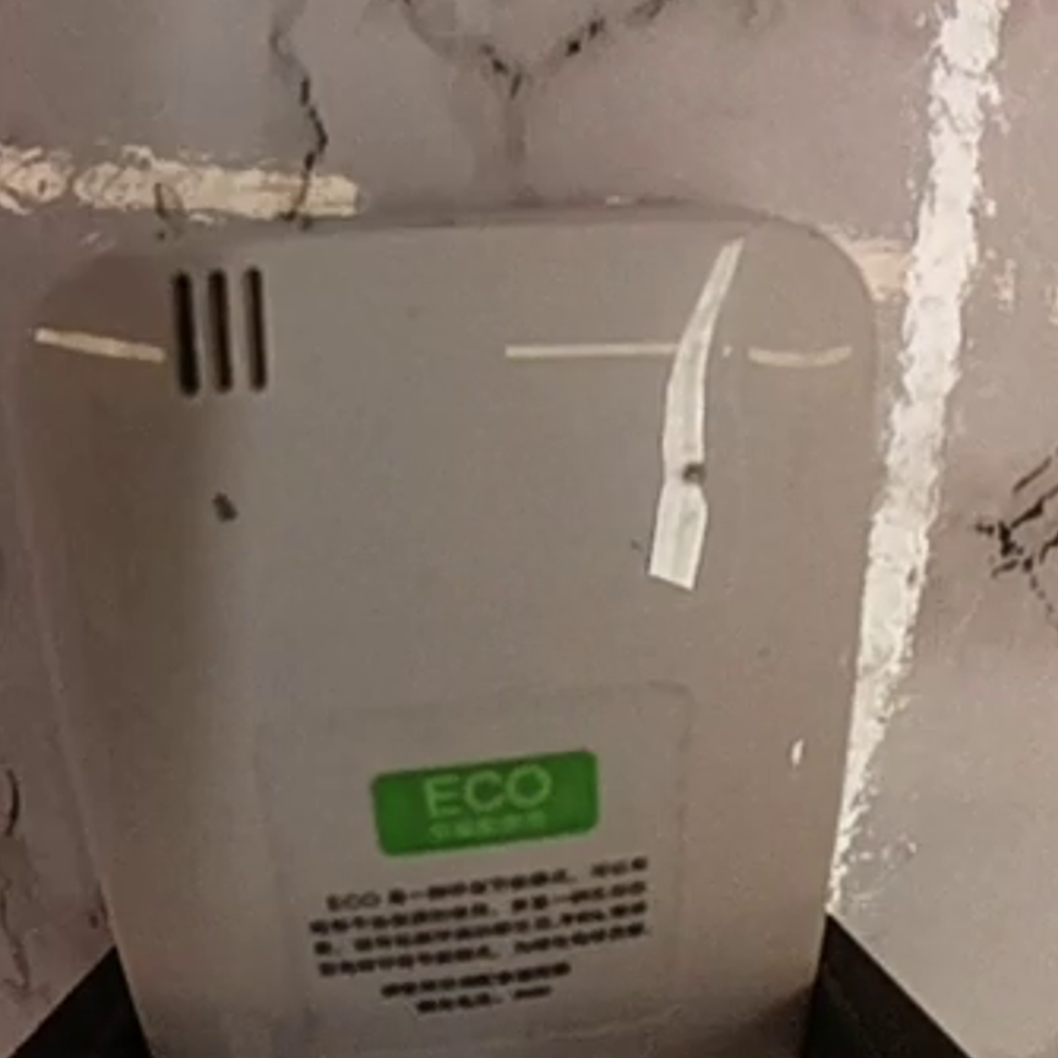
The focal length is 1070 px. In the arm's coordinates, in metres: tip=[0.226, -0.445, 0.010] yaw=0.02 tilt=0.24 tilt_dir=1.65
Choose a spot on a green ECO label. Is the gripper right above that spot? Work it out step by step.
Green ECO label: at (484, 800)
Going straight down, the gripper lands at: (485, 974)
Gap right in the image ≈ 0.001 m
Gap up in the image ≈ 0.033 m
Image right, in the arm's axes = (cos(yaw), sin(yaw)) = (cos(0.02), sin(0.02)) = (1.000, 0.020)
Image up, in the arm's axes = (-sin(yaw), cos(yaw)) = (-0.020, 1.000)
Move = gap right * image right + gap up * image up = 0.001 * (1.000, 0.020) + 0.033 * (-0.020, 1.000) = (0.000, 0.033) m
New position = tip + move = (0.226, -0.445) + (0.000, 0.033) = (0.226, -0.412) m
Length of the move = sqrt(0.000^2 + 0.033^2) = 0.033 m
Lined up (within 0.02 m)? 0.033 >= 0.02, so no
